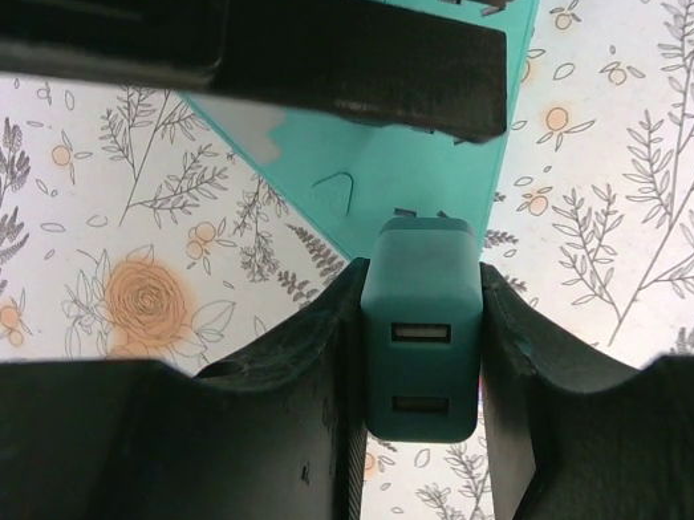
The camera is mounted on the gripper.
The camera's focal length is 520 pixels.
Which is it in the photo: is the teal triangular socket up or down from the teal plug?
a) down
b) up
b)
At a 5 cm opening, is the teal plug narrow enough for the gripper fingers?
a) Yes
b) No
a)
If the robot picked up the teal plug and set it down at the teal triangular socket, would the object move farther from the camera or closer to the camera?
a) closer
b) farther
b)
